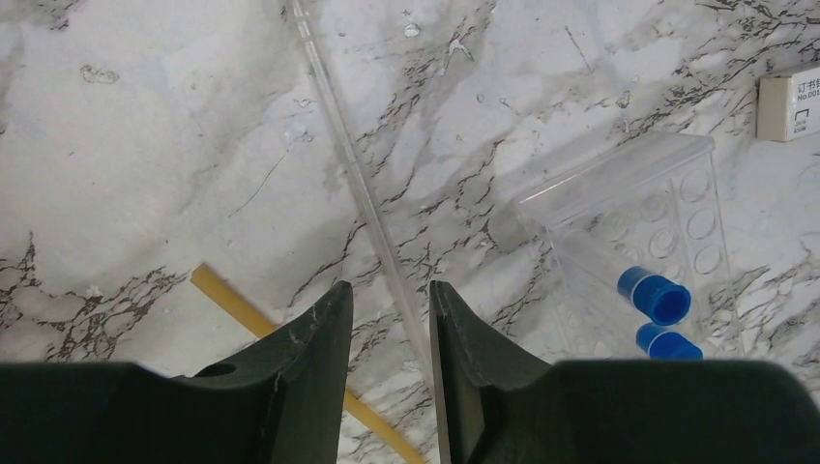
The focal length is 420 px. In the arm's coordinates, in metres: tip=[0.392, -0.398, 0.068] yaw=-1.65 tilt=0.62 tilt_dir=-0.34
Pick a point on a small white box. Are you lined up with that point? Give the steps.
Small white box: at (790, 87)
Spot straight below the gripper: (379, 251)
Error right in the image ≈ 0.185 m
Error up in the image ≈ 0.072 m
Image right, in the arm's axes = (cos(yaw), sin(yaw)) = (cos(-1.65), sin(-1.65)) = (-0.079, -0.997)
Image up, in the arm's axes = (-sin(yaw), cos(yaw)) = (0.997, -0.079)
Move = error right · image right + error up · image up = 0.185 · (-0.079, -0.997) + 0.072 · (0.997, -0.079) = (0.057, -0.190) m
Goal = tip + move = (0.392, -0.398) + (0.057, -0.190) = (0.449, -0.588) m
Length of the move = √(0.057² + (-0.190)²) = 0.198 m
Lined up (within 0.02 m)? 0.198 ≥ 0.02, so no
